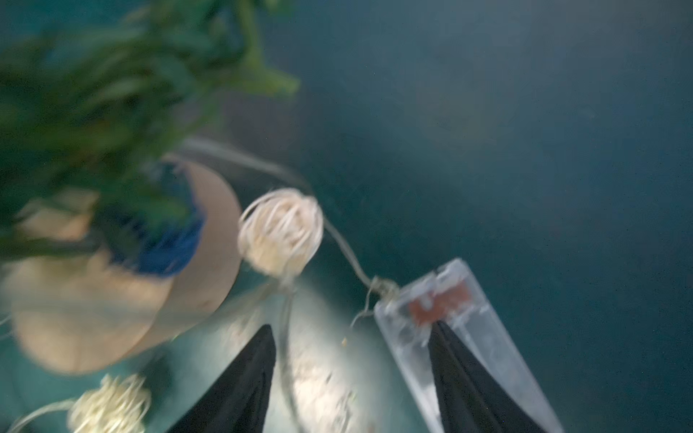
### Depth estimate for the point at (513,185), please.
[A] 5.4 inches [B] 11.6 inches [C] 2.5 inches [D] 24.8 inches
A

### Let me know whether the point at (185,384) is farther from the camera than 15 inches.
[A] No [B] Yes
A

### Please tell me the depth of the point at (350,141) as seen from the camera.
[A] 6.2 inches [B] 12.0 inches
A

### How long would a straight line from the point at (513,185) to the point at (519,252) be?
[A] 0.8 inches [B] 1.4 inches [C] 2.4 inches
B

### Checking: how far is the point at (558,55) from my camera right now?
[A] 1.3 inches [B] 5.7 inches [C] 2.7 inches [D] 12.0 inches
B

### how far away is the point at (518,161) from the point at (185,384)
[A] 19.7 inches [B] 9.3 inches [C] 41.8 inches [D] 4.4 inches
B

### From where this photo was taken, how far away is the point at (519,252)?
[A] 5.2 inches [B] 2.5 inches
A

